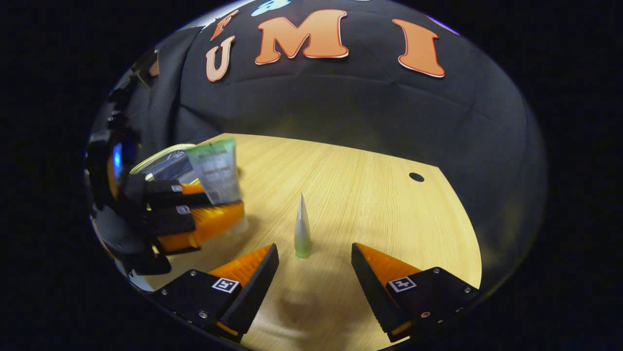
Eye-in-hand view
How much deeper does the point at x=266, y=215 sit in the image than the point at x=337, y=276? Report lengths in m.
From the camera, the point at x=266, y=215 is more distant than the point at x=337, y=276 by 0.108 m.

What is the direct line distance between the point at x=314, y=225 and the point at x=269, y=199? Report lengths in m.
Taking depth into account, the point at x=314, y=225 and the point at x=269, y=199 are 0.127 m apart.

In this photo, does the point at x=314, y=225 lie less than 0.2 m from the point the shot was taken from? Reply YES or NO.
NO.

distance camera the point at x=269, y=199
Report lengths in m.
The camera's distance to the point at x=269, y=199 comes out to 0.350 m.

Find the depth of the point at x=213, y=253. Report lengths in m.
The depth of the point at x=213, y=253 is 0.221 m.

